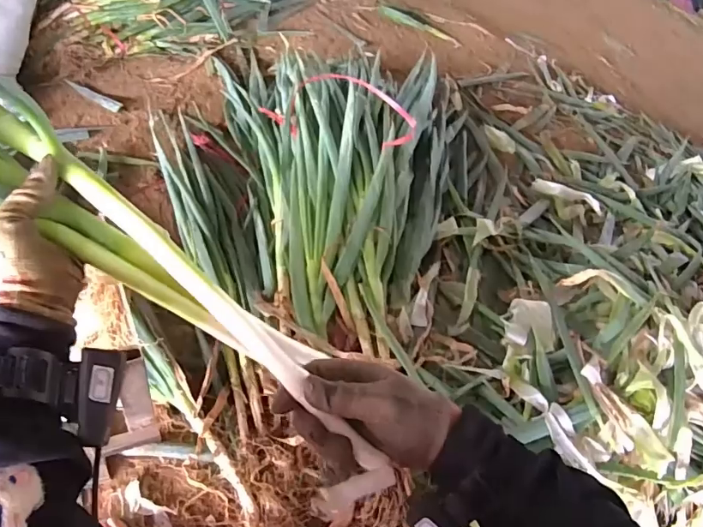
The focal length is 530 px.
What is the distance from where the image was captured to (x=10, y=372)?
0.913ft

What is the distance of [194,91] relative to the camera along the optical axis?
1.39 meters

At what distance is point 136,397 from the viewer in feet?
1.96

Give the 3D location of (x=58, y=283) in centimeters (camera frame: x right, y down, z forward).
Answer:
(-20.6, 1.0, 33.2)

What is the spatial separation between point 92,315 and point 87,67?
3.479ft

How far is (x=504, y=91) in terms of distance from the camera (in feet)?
5.51

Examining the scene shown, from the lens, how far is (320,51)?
1.62 meters

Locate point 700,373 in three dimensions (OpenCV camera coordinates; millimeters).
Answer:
(640, 166, 781)

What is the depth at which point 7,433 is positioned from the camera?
0.24m

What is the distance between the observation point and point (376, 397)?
37.0cm

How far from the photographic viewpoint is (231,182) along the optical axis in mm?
1165

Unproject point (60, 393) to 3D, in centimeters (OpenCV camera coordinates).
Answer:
(-19.2, 8.4, 30.4)

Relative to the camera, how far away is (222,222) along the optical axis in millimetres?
1075
